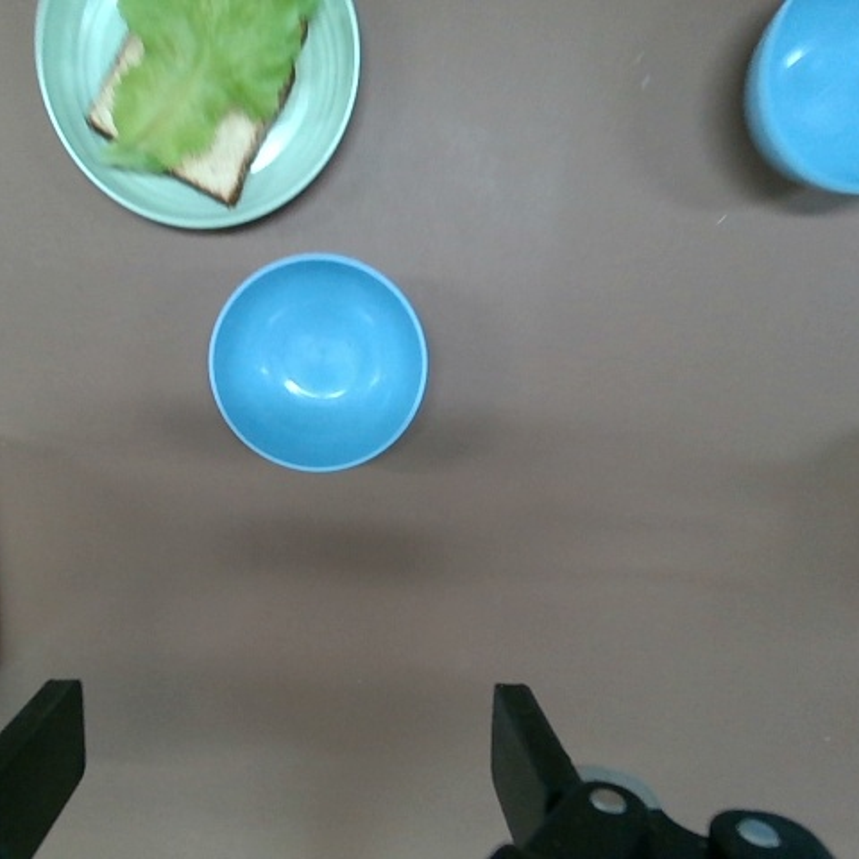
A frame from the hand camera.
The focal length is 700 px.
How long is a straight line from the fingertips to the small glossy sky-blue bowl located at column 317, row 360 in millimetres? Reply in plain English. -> 327 mm in a straight line.
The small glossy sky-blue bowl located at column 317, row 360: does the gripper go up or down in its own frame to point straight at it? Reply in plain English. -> Shift up.
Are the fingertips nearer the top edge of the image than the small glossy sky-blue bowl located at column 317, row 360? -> No.
